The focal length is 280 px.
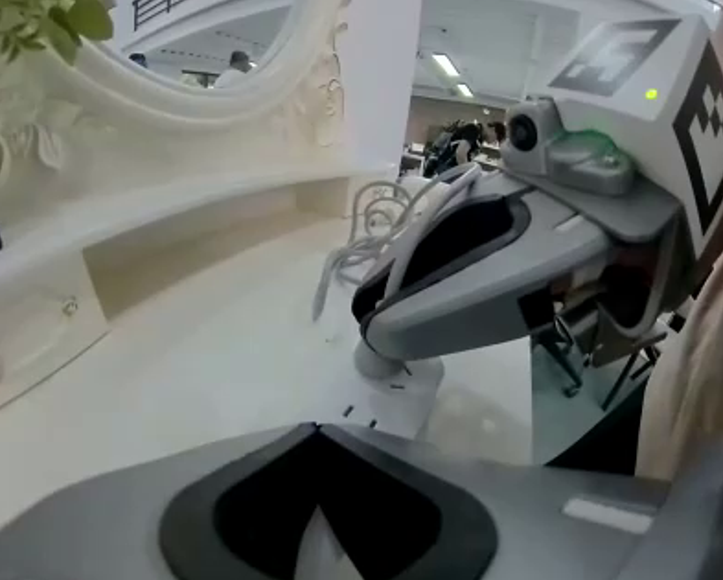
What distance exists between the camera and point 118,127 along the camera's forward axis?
0.19 metres

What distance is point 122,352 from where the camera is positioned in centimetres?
15.8

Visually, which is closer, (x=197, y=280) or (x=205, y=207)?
(x=197, y=280)

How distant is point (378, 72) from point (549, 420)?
53.42 inches

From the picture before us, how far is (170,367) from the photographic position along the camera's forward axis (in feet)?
0.52

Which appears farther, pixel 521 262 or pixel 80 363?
pixel 80 363

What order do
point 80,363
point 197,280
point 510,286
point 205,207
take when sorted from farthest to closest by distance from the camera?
point 205,207 → point 197,280 → point 80,363 → point 510,286

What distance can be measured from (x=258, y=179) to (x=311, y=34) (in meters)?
0.34

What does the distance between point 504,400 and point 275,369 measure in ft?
0.56

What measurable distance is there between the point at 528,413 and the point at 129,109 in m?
0.44

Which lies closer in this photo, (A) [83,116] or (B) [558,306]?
(B) [558,306]

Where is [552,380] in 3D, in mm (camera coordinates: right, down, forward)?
(923, 423, 1190)

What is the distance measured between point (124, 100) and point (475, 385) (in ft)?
1.31

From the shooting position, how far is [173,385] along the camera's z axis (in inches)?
5.85

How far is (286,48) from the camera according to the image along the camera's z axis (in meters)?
0.36

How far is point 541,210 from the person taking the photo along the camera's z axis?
10.8cm

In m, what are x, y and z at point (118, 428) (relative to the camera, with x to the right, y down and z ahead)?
(-0.139, 0.082, 0.114)

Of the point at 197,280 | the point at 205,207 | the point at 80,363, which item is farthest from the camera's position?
the point at 205,207

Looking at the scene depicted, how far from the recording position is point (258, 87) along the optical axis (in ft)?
1.06

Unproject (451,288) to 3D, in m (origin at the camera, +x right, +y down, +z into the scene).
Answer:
(0.035, -0.001, 0.106)

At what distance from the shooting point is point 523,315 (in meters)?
0.10

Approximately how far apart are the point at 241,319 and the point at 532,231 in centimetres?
20.8

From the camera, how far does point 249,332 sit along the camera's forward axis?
0.669 feet
